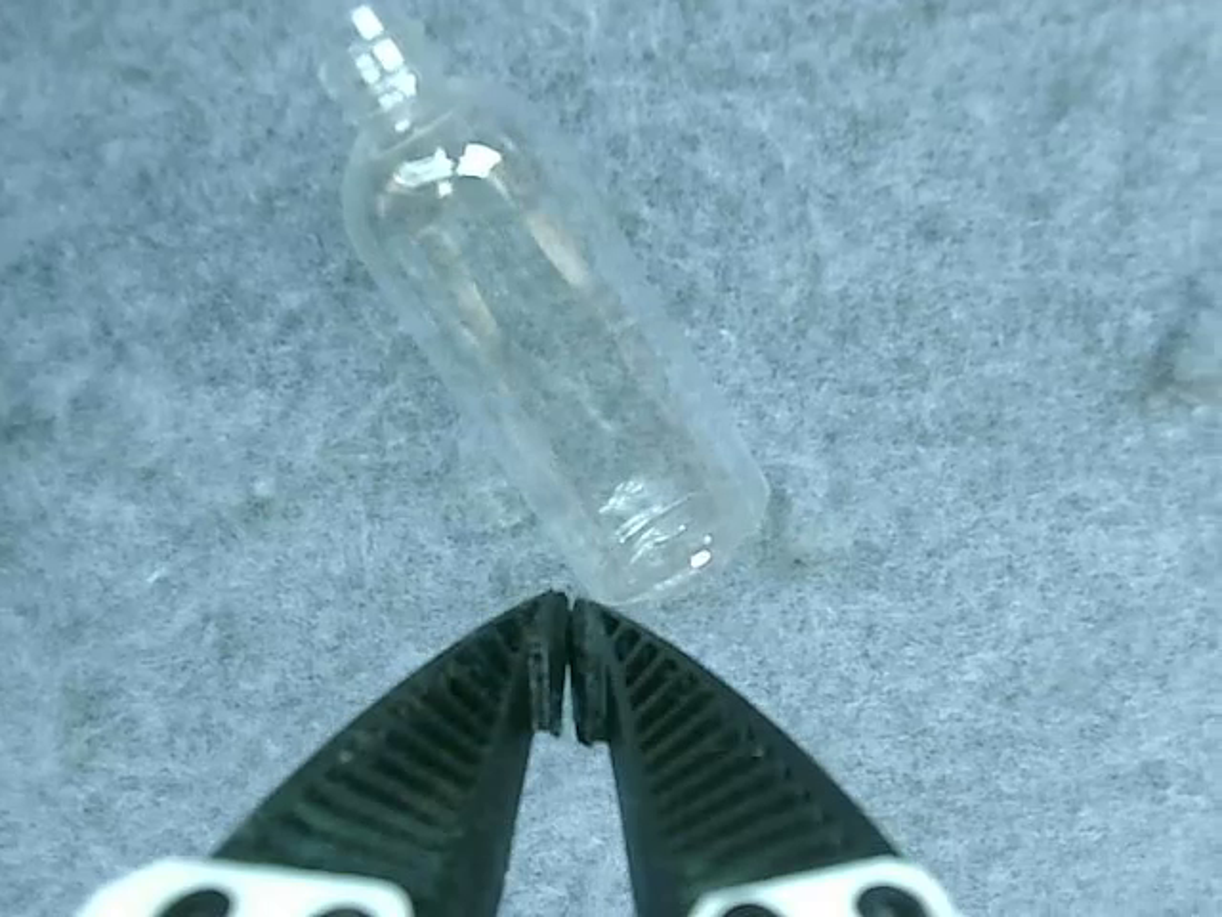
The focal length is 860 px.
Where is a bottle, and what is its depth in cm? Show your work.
Location: (478, 224)
Edge pixels: (430, 359), (618, 231)
Apparent span = √((618 - 430)² + (359 - 231)²) = 227 px
Actual span ≈ 4.8 cm
Distance = focal length · actual span / apparent span = 860 · 4.8 / 227 = 18.2 cm
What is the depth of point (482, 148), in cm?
17.0
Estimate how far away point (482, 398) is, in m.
0.185
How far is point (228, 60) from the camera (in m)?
0.165
